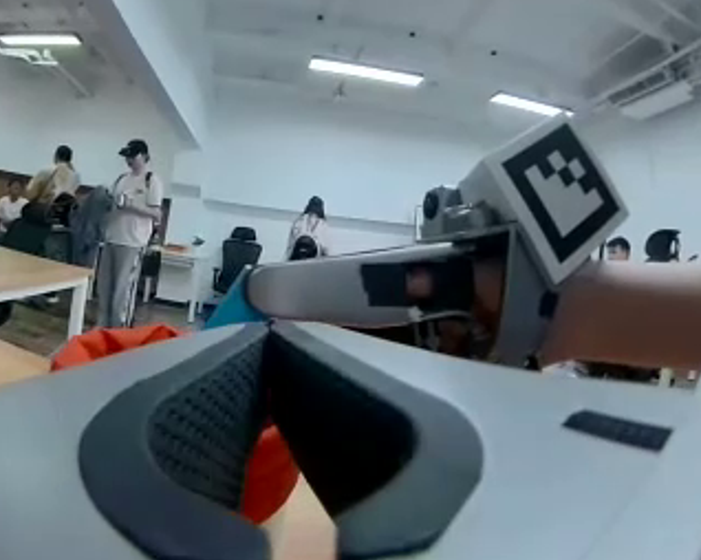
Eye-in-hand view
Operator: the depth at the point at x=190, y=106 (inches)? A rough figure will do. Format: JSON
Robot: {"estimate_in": 106}
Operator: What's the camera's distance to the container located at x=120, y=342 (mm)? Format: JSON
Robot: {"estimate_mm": 244}
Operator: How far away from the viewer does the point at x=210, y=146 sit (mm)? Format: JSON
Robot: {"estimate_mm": 3702}
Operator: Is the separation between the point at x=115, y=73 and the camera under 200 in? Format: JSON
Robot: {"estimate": true}
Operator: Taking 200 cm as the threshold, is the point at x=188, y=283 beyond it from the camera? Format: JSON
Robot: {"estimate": true}
